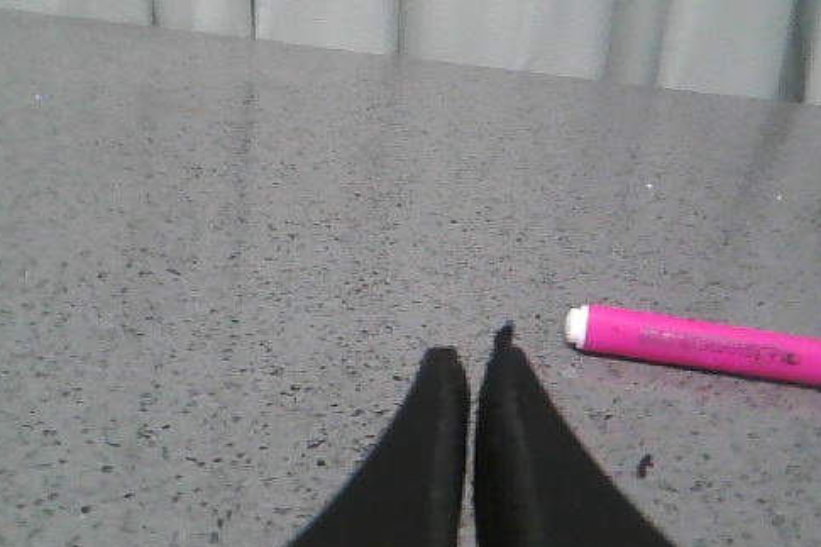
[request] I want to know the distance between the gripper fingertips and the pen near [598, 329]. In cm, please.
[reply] 17.6
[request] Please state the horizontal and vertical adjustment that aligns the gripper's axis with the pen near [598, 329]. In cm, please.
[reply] right by 4.4, down by 8.0
